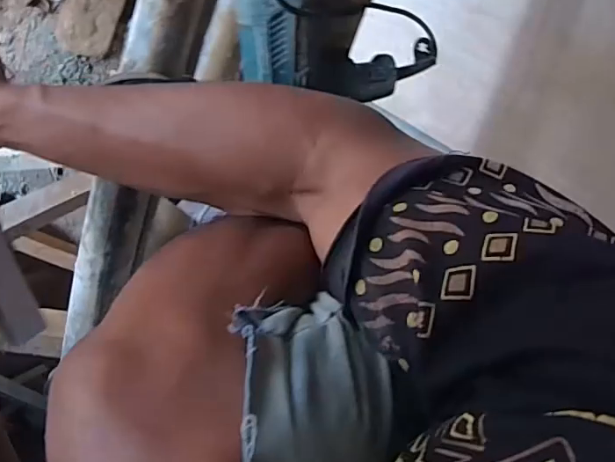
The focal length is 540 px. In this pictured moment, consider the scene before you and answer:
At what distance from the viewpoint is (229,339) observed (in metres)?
0.187

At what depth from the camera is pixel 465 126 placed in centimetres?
119.9

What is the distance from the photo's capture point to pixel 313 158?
28.0 centimetres

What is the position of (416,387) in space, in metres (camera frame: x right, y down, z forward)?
(0.038, 0.057, 0.185)

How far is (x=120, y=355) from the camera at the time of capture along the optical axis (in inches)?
7.12

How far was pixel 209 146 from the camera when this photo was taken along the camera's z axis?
11.78 inches

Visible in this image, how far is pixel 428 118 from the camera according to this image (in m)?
1.268

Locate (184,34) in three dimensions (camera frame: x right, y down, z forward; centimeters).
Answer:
(-11.8, -18.4, 47.9)

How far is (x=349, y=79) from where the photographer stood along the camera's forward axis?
1.718 ft

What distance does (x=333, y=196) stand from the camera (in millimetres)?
277

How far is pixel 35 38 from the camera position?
5.545 ft

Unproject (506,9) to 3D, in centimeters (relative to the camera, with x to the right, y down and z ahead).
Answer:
(45.0, -46.9, 106.3)
